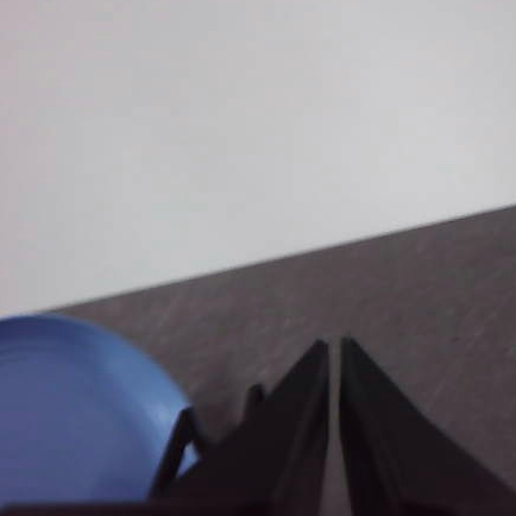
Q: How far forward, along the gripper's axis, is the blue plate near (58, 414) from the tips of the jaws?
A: 19.1cm
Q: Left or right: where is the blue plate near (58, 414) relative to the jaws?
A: Left
